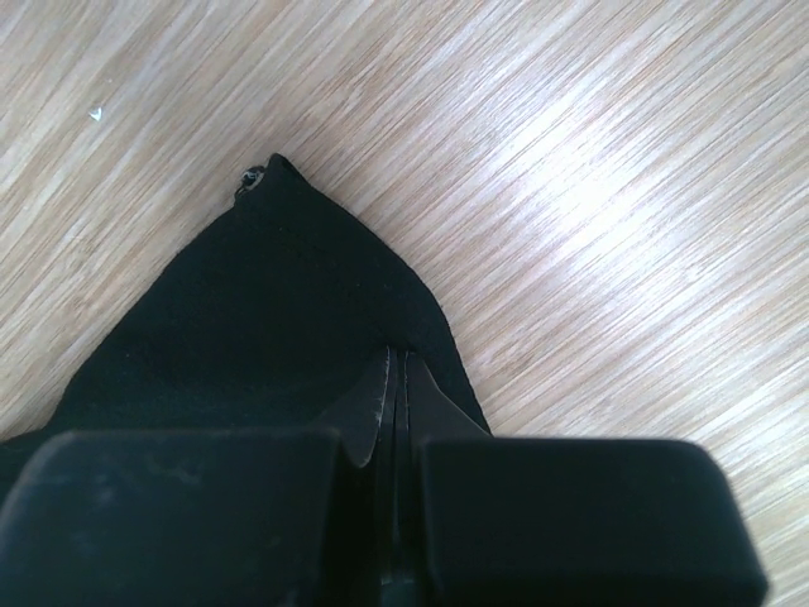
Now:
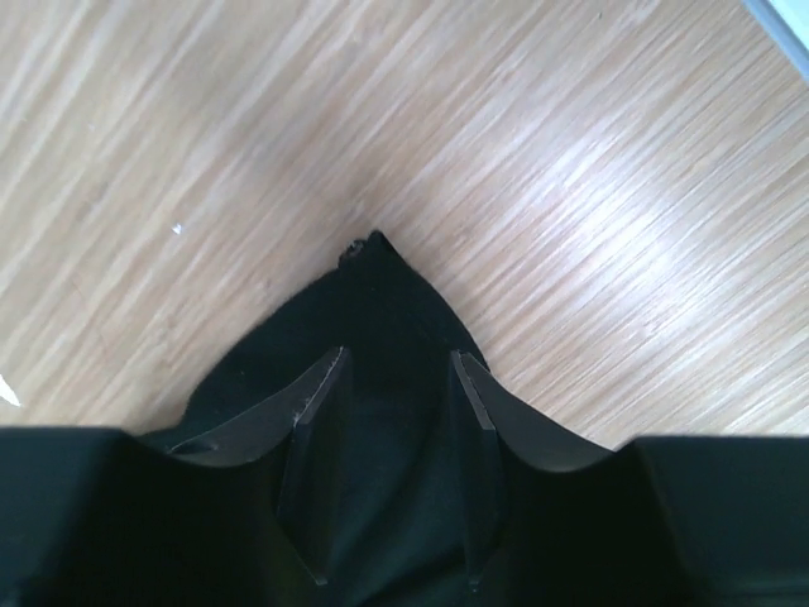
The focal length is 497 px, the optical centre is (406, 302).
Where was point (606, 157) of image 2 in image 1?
[671, 50]
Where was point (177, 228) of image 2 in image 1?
[97, 113]
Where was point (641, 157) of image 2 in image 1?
[714, 53]
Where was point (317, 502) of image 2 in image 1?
on the gripper
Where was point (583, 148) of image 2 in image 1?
[645, 36]
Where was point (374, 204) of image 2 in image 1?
[373, 94]
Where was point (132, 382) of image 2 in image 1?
[35, 325]
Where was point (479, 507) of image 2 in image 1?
on the gripper
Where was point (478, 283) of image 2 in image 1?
[498, 207]
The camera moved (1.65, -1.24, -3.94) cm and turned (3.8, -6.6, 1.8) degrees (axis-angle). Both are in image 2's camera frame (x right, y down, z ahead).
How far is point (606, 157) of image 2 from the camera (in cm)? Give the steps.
Match in image 1: (671, 50)
Lens distortion: small
Without the rotation = (671, 50) rotated by (-3.8, 6.6, -1.8) degrees = (731, 65)
Disparity in x = 731 - 606 = 125 px
Pixels from centre = 731 - 406 = 325 px
Depth = (focal length * move right - pixels from centre * move ahead) / disparity = (497 * 1.65 - 325 * (-3.94)) / 125 = (820.05 - (-1280.5)) / 125 = 2100.55 / 125 = 16.8 cm
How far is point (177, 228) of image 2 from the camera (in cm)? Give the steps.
Match in image 1: (97, 113)
Lens distortion: small
Without the rotation = (97, 113) rotated by (-3.8, 6.6, -1.8) degrees = (172, 168)
Disparity in y = 168 - 228 = -60 px
Pixels from centre = 168 - 302 = -134 px
Depth = (focal length * move down - pixels from centre * move ahead) / disparity = (497 * (-1.24) - (-134) * (-3.94)) / (-60) = (-616.28 - 527.96) / (-60) = -1144.24 / (-60) = 19.1 cm
